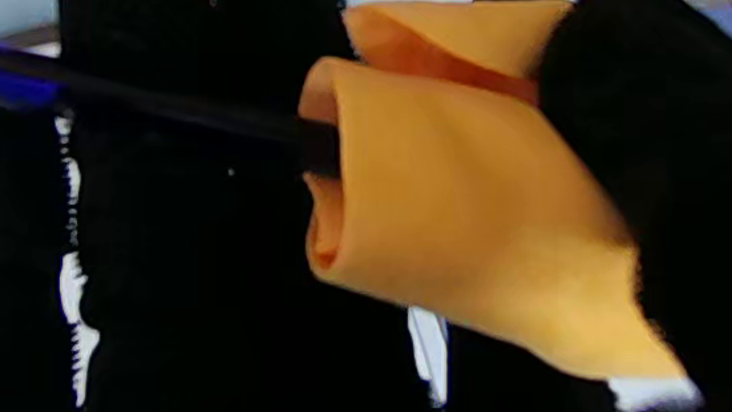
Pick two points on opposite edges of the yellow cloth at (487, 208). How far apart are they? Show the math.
Real size ≈ 4.0 cm
Opposite edges: (476, 2), (495, 337)
Size in pixels = √((495 − 476)² + (337 − 2)²) = 336 px
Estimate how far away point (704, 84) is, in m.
0.07
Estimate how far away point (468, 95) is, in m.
0.08
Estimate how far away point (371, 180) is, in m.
0.07
